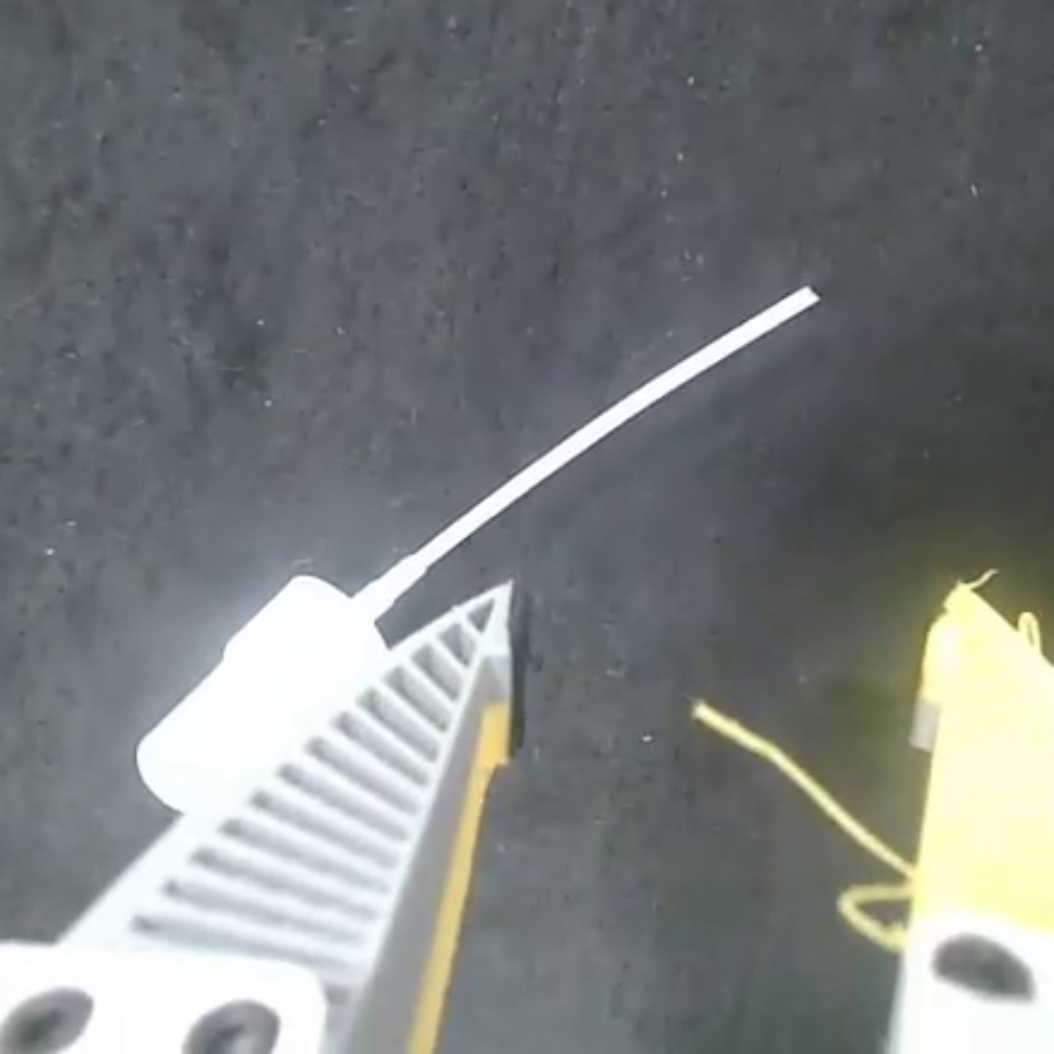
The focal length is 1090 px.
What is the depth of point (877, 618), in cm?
19.7
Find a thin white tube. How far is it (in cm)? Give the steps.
Pixel: (404, 575)
Endpoints: (363, 606), (803, 289)
Apparent size = sqrt((803 - 363)^2 + (606 - 289)^2) = 542 px
Physical size: about 9.8 cm
Distance = focal length * physical size / apparent size = 1090 * 9.8 / 542 = 19.7 cm
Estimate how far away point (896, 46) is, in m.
0.191
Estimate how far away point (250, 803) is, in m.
0.094
